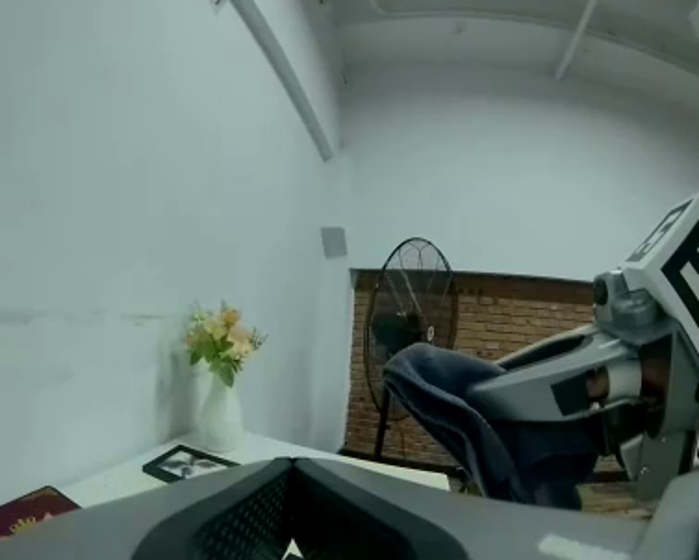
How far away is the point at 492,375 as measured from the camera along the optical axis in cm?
17.0

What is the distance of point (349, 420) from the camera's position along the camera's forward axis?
1890mm

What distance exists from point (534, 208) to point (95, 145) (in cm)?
215.9

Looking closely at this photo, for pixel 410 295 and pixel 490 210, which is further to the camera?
pixel 490 210

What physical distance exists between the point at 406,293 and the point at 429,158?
3.643ft

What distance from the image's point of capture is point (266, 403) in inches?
38.67

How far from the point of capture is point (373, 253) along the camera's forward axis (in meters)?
1.870

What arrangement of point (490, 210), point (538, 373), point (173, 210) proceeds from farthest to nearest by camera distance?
1. point (490, 210)
2. point (173, 210)
3. point (538, 373)

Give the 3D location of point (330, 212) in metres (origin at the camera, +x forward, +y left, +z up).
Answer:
(1.937, 0.119, 0.466)

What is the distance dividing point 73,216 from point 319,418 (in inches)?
69.02

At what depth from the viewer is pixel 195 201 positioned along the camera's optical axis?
2.024 ft

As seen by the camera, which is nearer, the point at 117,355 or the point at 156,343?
the point at 117,355

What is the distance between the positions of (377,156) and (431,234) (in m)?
0.654

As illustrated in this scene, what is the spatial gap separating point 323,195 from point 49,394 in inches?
68.91

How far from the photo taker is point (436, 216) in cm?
184.0

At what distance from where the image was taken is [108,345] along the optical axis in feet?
1.184

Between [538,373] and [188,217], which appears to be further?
[188,217]

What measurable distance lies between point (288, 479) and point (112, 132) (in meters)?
0.606

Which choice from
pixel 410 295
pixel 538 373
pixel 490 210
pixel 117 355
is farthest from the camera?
pixel 490 210

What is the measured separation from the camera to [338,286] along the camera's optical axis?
6.154 ft

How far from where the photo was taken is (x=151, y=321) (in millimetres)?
467

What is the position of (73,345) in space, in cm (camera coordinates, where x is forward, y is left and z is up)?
(29.3, 42.3, -8.7)

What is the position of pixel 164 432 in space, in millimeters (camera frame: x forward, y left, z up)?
(463, 399, -332)
